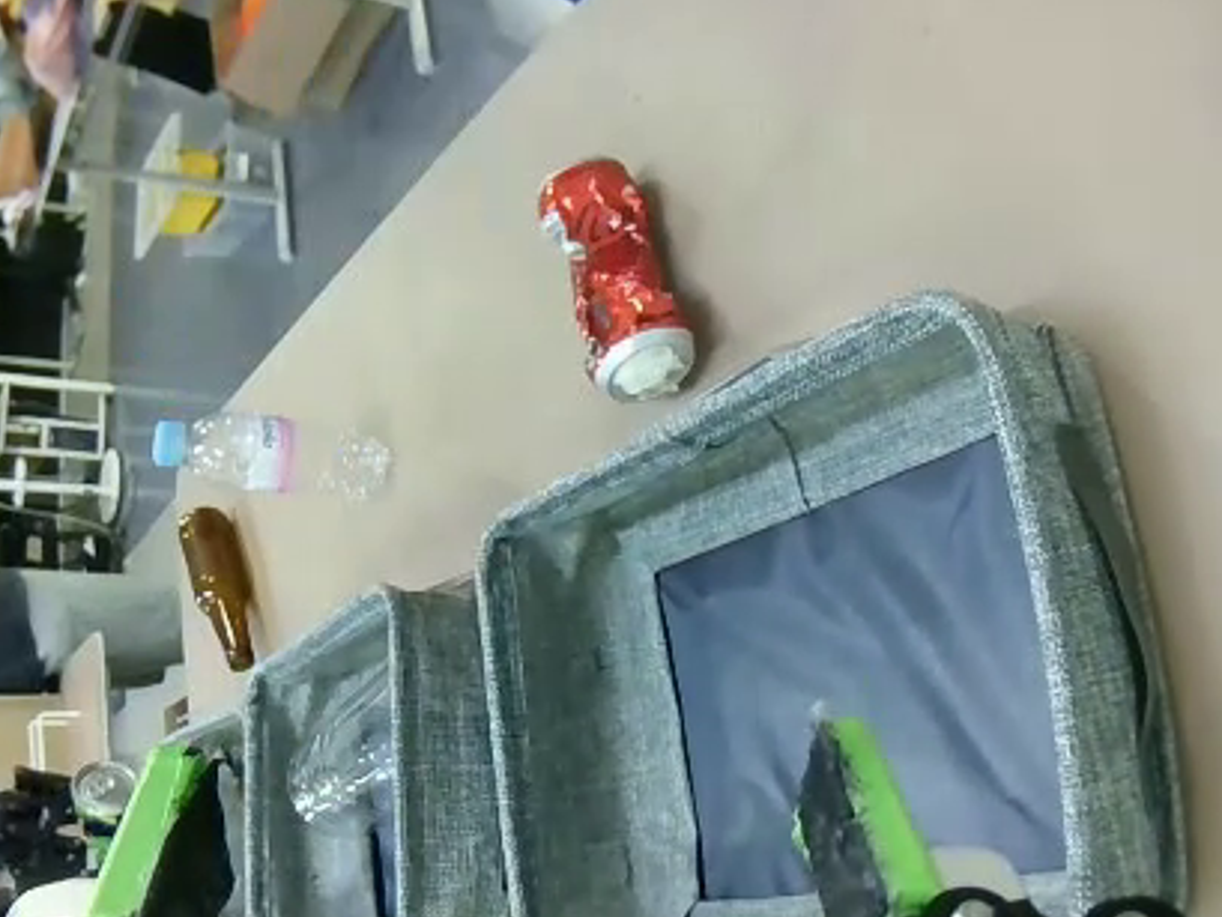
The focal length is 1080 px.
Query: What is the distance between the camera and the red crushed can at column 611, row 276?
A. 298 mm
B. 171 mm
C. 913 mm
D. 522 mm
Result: D. 522 mm
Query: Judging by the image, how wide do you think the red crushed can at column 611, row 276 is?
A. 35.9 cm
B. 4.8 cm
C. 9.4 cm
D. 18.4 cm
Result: B. 4.8 cm
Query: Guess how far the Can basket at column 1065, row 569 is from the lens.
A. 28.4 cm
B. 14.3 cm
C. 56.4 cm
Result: A. 28.4 cm
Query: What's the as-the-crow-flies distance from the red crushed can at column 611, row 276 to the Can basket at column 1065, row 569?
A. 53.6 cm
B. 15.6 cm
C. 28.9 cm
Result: C. 28.9 cm
